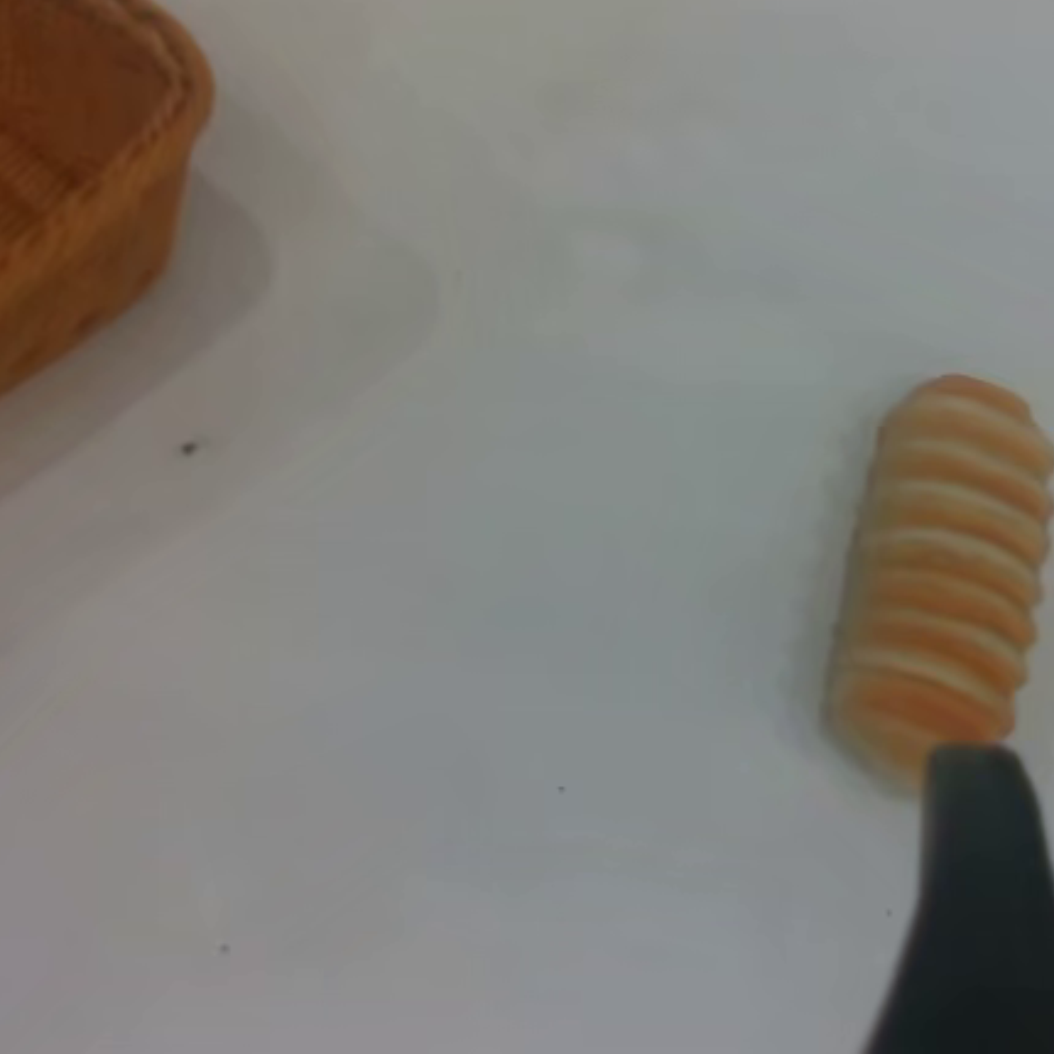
Turning the camera which way, right or left, would fail to move the basket seen at <84, 91> toward the centre of the frame?
right
Suppose the picture is shown in a mirror. Does the basket seen at <84, 91> then appear on the left?
no
